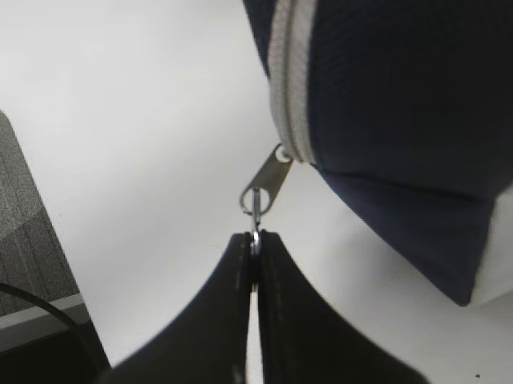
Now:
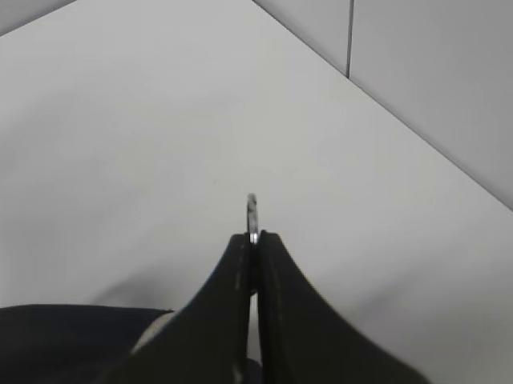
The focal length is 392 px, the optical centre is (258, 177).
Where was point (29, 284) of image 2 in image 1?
out of view
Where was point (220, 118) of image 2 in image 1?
out of view
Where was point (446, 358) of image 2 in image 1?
out of view
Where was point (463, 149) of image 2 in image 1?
out of view
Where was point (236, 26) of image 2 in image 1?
out of view
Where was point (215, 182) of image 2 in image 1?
out of view
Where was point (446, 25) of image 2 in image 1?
out of view
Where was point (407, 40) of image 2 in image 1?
out of view
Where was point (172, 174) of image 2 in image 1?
out of view
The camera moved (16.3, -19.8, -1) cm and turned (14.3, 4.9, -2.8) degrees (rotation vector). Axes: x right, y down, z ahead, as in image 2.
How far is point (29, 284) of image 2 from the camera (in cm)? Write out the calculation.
Match in image 1: out of view, so can't triangulate
Depth ≈ 36.1 cm
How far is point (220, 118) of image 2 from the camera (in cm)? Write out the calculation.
Match in image 1: out of view, so can't triangulate
Depth ≈ 44.4 cm
